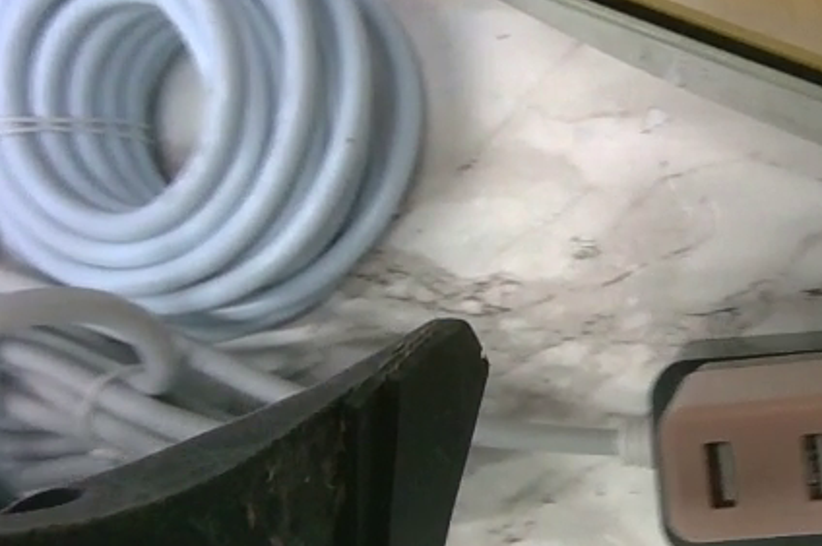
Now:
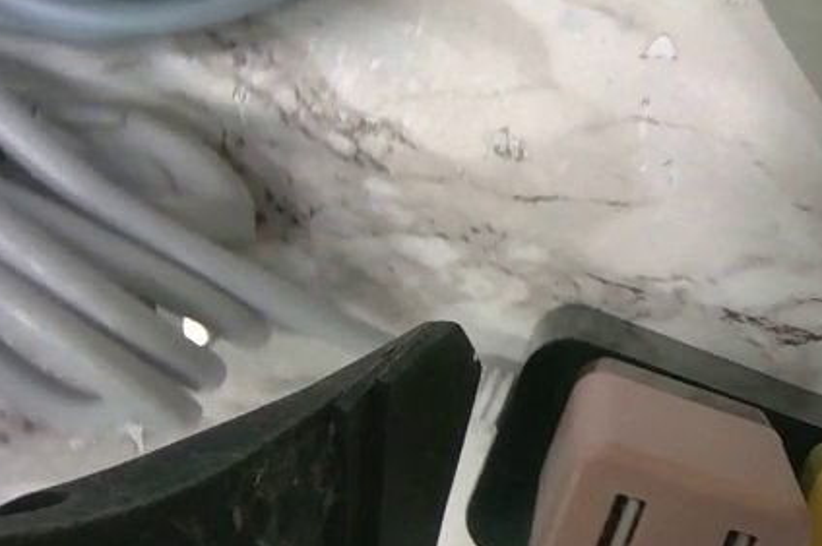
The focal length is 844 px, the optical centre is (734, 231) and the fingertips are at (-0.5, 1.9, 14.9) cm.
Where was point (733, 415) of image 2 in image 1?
[811, 360]
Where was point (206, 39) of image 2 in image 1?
[357, 280]
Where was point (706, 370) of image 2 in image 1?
[811, 345]
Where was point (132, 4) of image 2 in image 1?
[295, 278]
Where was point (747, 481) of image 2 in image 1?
[803, 393]
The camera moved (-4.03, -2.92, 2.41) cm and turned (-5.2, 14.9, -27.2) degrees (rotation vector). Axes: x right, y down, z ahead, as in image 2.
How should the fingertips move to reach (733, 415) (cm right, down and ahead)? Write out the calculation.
Match in image 1: (811, 360)
Lens distortion: small
Corrected for the turn = (811, 360) rotated by (5.2, -14.9, 27.2) degrees = (548, 256)
Parallax in x = 548 - 733 = -185 px
Pixels from centre = 548 - 734 = -186 px
Depth = (focal length × move right - pixels from centre × move ahead) / parallax = (844 × (-4.03) - (-186) × 2.41) / (-185) = (-3401.32 - (-448.26)) / (-185) = -2953.06 / (-185) = 16.0 cm
Right of the camera = (x - centre x) × depth / focal length = (733 - 734) × 16.0 / 844 = 0.0 cm
Down from the camera = (y - centre y) × depth / focal length = (415 - 231) × 16.0 / 844 = 3.5 cm
Offset = (right, down, depth) - fingertips = (0.0, 3.5, 16.0) - (-0.5, 1.9, 14.9) = (0.5, 1.6, 1.1) cm
Would closing now pinch that exact spot? maybe
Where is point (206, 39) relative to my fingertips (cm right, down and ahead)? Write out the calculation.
Match in image 1: (357, 280)
Lens distortion: small
Corrected for the turn = (357, 280) rotated by (5.2, -14.9, 27.2) degrees = (99, -60)
Parallax in x = 99 - 206 = -107 px
Pixels from centre = 99 - 734 = -635 px
Depth = (focal length × move right - pixels from centre × move ahead) / parallax = (844 × (-4.03) - (-635) × 2.41) / (-107) = (-3401.32 - (-1530.35)) / (-107) = -1870.97 / (-107) = 17.5 cm
Right of the camera ≈ -11.1 cm
Down from the camera ≈ -4.0 cm
Offset = (right, down, depth) - fingertips = (-11.1, -4.0, 17.5) - (-0.5, 1.9, 14.9) = (-10.6, -5.9, 2.6) cm
Would closing now pinch that exact spot? no
